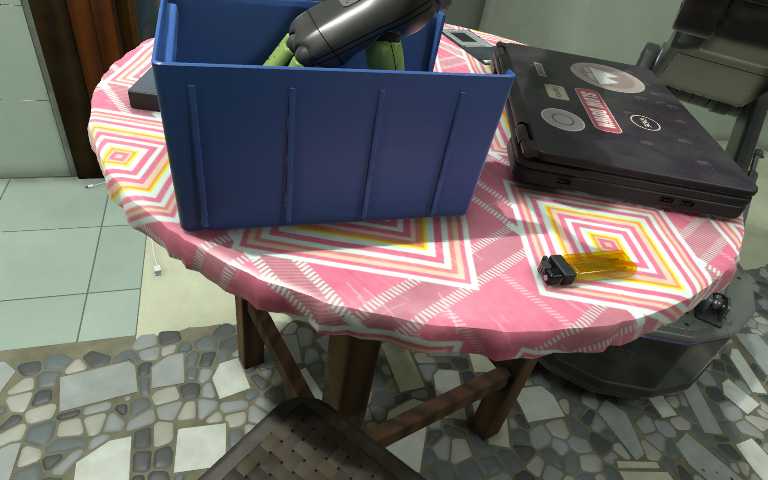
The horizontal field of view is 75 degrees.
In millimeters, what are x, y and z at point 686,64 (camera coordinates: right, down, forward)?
(609, -353, 1002)

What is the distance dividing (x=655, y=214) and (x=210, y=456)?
0.779 meters

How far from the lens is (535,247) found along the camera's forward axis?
406mm

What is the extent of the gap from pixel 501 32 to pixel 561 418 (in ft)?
5.741

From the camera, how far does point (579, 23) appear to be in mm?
1731

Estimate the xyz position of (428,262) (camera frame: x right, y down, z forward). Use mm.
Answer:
(33, 17, 372)

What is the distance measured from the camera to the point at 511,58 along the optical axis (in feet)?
2.163

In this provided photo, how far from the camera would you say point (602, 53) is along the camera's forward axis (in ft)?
5.963

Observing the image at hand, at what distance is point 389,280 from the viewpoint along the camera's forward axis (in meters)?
0.350

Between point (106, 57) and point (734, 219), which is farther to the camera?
point (106, 57)

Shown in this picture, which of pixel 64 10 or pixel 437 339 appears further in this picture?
pixel 64 10

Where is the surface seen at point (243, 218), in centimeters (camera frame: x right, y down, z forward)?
(-10.2, -1.6, 36.2)

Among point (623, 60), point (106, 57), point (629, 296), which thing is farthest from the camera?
point (623, 60)

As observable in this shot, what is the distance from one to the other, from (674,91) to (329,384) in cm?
110.3

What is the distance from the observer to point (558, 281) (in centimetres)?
36.7

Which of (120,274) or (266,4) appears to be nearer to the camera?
(266,4)

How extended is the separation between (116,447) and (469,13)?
221.1 cm

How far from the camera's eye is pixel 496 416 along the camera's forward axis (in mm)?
892

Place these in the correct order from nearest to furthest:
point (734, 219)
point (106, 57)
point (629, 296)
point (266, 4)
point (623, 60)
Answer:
point (629, 296) < point (266, 4) < point (734, 219) < point (106, 57) < point (623, 60)

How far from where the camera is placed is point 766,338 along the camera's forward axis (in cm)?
129.0

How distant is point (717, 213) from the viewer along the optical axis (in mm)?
477

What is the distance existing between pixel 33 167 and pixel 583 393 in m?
1.504

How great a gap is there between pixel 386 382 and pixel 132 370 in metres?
0.494
